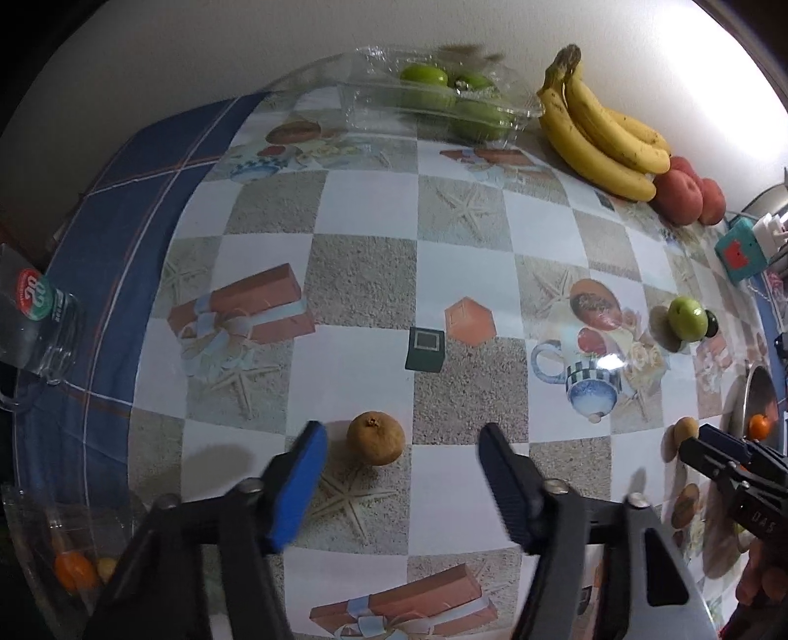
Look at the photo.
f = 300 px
The camera is separated from the green fruit near (477, 121) by 21 centimeters.
A gripper closing on the small tan round fruit near (376, 436) needs an opening of about 3 centimeters.
